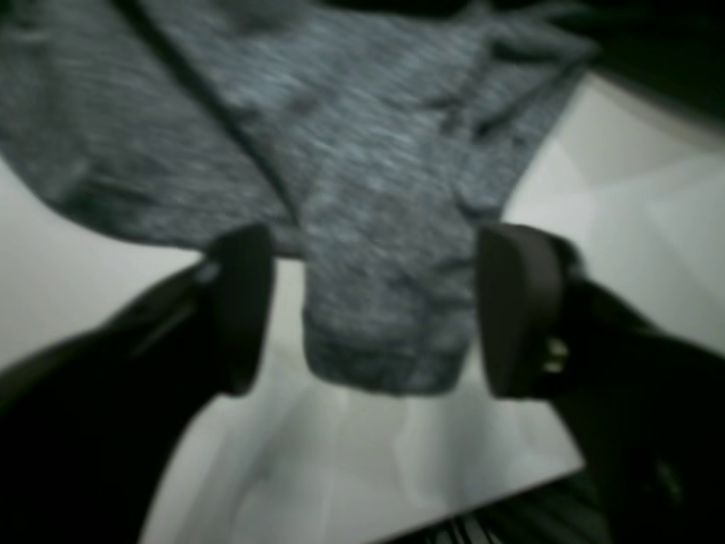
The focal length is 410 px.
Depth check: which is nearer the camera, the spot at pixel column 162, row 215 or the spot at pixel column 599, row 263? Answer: the spot at pixel column 162, row 215
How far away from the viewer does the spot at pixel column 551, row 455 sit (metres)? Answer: 0.179 m
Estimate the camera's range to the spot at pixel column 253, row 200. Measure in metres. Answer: 0.164 m
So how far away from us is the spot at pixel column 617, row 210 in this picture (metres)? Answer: 0.206 m
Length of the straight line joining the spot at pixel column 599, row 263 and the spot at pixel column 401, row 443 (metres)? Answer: 0.132 m
